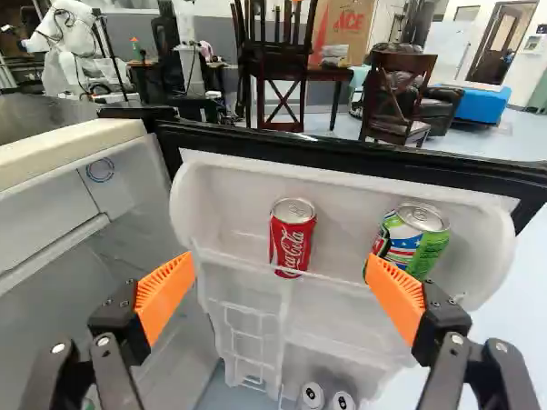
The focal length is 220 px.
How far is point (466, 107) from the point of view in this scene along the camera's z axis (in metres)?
3.019

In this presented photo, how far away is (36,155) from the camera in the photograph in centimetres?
20.5

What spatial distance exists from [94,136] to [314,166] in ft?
0.816

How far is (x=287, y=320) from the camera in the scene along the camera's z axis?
377 mm

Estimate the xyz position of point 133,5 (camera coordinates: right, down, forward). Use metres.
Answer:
(-1.825, -2.602, 2.869)

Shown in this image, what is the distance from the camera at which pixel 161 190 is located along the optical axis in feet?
1.165

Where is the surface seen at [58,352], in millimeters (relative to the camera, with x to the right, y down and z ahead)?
(-95, 65, 95)

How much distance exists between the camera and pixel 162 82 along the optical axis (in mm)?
2315

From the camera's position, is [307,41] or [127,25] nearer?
[307,41]

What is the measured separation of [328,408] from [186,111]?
1610 millimetres

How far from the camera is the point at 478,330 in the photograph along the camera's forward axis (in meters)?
0.823

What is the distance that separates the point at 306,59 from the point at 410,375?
6.538ft

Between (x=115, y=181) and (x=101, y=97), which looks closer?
(x=115, y=181)

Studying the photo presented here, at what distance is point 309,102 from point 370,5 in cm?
169.4

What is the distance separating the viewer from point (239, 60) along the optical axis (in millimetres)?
2076

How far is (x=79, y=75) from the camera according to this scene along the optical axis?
1811 millimetres

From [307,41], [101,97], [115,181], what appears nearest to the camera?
[115,181]

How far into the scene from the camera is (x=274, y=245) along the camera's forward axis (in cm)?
27.3

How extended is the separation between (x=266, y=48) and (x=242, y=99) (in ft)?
2.715

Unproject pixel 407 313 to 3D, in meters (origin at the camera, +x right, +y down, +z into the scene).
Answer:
(0.078, 0.063, 0.121)

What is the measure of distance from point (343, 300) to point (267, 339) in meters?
0.202

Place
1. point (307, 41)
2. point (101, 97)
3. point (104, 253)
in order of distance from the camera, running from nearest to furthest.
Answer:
point (104, 253)
point (307, 41)
point (101, 97)
